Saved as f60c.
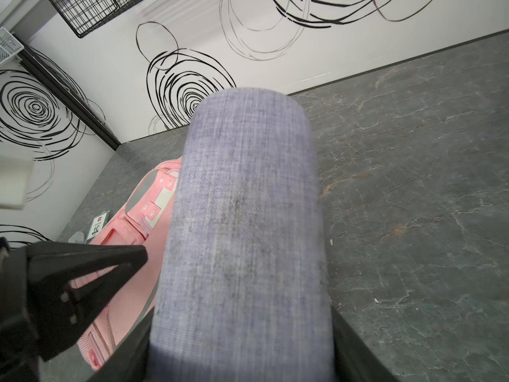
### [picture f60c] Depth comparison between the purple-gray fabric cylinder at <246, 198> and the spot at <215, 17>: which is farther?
the spot at <215, 17>

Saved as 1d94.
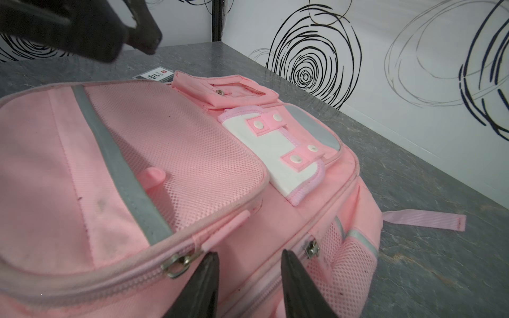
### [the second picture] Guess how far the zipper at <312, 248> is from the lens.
0.132 m

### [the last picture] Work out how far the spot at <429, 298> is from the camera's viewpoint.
0.221 m

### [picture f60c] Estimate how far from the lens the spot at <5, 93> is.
0.564 m

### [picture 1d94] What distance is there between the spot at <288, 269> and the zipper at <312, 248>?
0.063 m

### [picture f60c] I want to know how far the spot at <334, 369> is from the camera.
0.073 m

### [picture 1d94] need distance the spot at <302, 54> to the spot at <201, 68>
0.323 m

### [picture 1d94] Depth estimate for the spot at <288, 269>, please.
0.078 m

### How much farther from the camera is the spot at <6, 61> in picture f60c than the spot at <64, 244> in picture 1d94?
0.433 m

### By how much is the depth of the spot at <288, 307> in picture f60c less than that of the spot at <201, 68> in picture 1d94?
0.467 m

